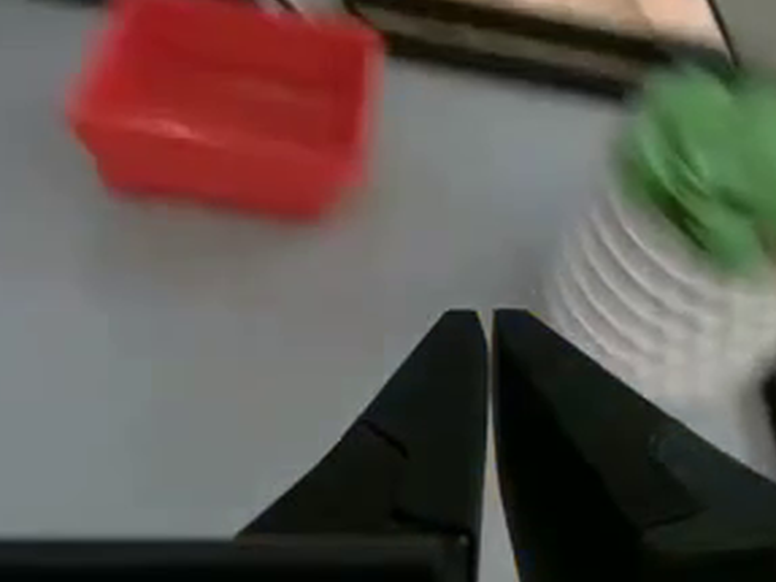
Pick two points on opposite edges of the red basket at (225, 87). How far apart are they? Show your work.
Actual span ≈ 15.0 cm
Edges: (82, 78), (365, 125)
Apparent span = √((365 - 82)² + (125 - 78)²) = 287 px
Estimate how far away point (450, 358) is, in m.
0.089
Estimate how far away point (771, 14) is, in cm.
216.4
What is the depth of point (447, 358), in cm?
8.9
